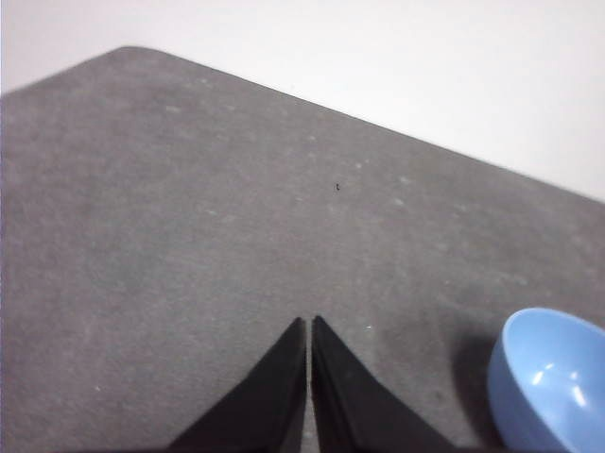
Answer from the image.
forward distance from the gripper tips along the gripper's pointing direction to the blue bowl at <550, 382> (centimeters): 14.0
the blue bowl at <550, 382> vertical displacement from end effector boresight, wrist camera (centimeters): down: 13.7
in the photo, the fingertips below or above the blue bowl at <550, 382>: above
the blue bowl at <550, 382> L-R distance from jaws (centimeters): right: 16.8
